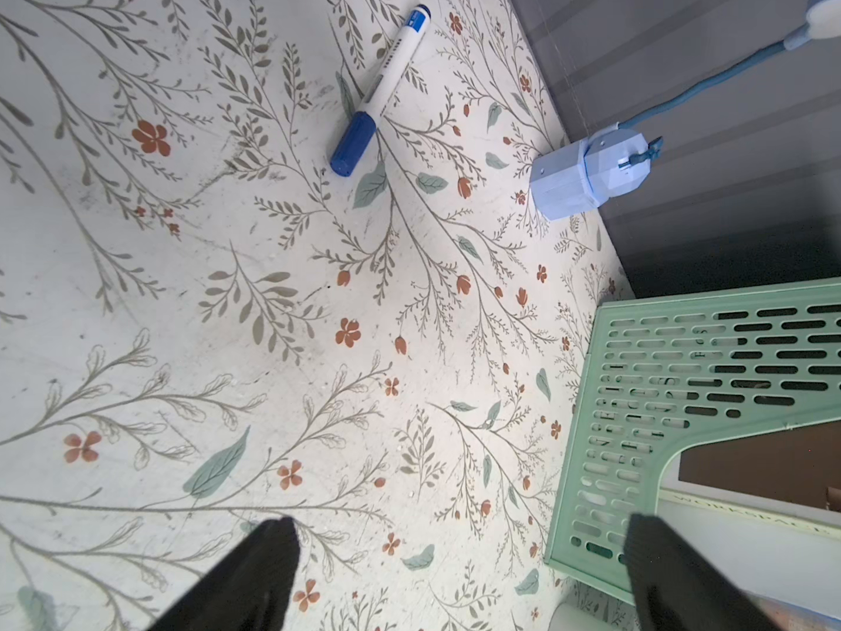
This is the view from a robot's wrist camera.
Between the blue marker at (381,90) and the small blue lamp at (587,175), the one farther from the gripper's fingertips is the small blue lamp.
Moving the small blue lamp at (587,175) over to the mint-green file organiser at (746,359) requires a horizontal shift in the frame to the right.
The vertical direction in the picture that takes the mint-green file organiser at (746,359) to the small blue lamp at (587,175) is up.
